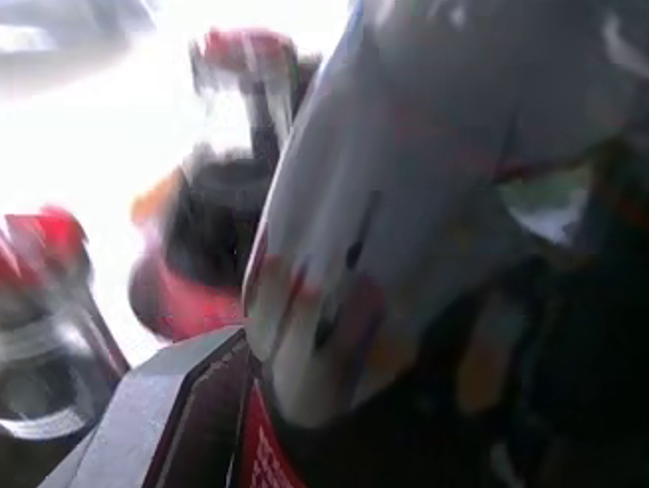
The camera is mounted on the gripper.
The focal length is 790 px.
Question: For this image, determine the depth of the point at x=193, y=316. Give it in meters. Tell me briefly.
Answer: That's 0.237 meters.

Question: For this image, determine the depth of the point at x=165, y=294. Give it in meters. Tell me briefly.
Answer: That's 0.238 meters.

Question: For this image, determine the depth of the point at x=219, y=455. Give it in meters. Tell me briefly.
Answer: That's 0.076 meters.

